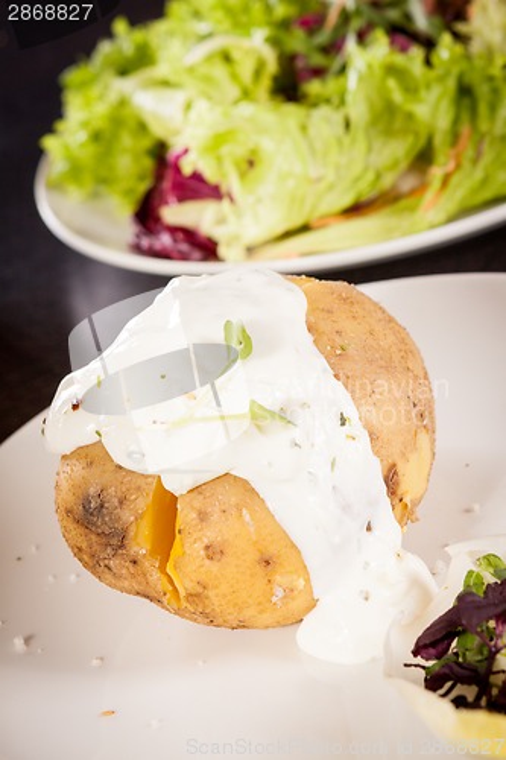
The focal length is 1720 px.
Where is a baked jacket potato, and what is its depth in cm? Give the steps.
Pixel: (227, 511)
Endpoints: (108, 584), (421, 365)
Size in the image = √((421 − 108)² + (584 − 365)²) = 382 px
Physical size ≈ 9.2 cm
Distance = focal length × physical size ÷ size in the image = 1720 × 9.2 ÷ 382 = 41.4 cm
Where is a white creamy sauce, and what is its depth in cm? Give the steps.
Pixel: (268, 453)
Endpoints: (146, 310), (411, 617)
Size in the image = √((411 − 146)² + (617 − 310)²) = 406 px
Physical size ≈ 9.6 cm
Distance = focal length × physical size ÷ size in the image = 1720 × 9.6 ÷ 406 = 40.7 cm
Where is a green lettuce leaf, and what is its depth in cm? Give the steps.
Pixel: (309, 149)
Endpoints: (202, 228), (421, 95)
Size in the image = √((421 − 202)² + (228 − 95)²) = 256 px
Physical size ≈ 9.9 cm
Distance = focal length × physical size ÷ size in the image = 1720 × 9.9 ÷ 256 = 66.5 cm
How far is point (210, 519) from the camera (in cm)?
40.3
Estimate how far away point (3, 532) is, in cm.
47.0
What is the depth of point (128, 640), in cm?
42.9
